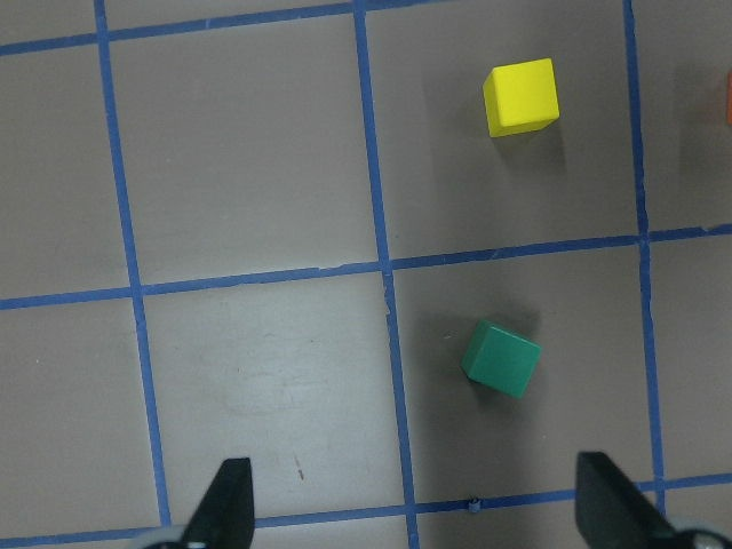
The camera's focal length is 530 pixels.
> distance from fingertips to the yellow block at (523, 96)?
A) 0.371 m
B) 0.749 m
A
> how far till the fingertips are even with the green block at (502, 358)
A) 0.297 m
B) 0.890 m
C) 0.172 m
D) 0.514 m
A
> From the jaws, how far left or right is the green block at (502, 358)?
A) right 0.101 m
B) left 0.101 m
A
